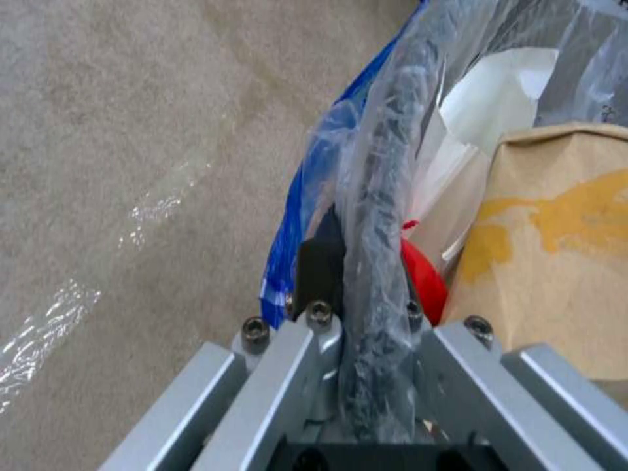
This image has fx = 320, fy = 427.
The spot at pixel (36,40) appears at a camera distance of 48.9 cm.
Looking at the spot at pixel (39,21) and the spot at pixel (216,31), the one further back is the spot at pixel (216,31).
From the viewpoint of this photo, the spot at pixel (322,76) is 74.6 cm away.
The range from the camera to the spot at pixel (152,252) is 45.4 cm.
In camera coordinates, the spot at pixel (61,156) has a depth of 44.7 cm.
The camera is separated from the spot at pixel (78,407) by 36.2 cm.
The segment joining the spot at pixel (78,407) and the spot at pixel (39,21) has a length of 45.5 cm.
